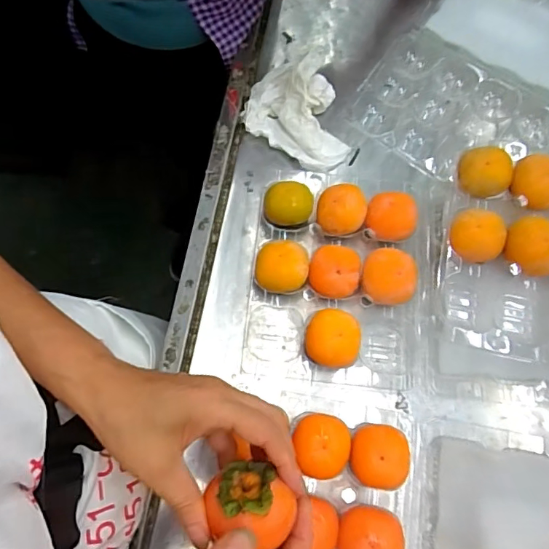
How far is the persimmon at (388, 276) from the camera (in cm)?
46.8
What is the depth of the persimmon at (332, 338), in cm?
45.2
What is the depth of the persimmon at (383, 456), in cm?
41.5
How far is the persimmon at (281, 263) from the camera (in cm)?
47.0
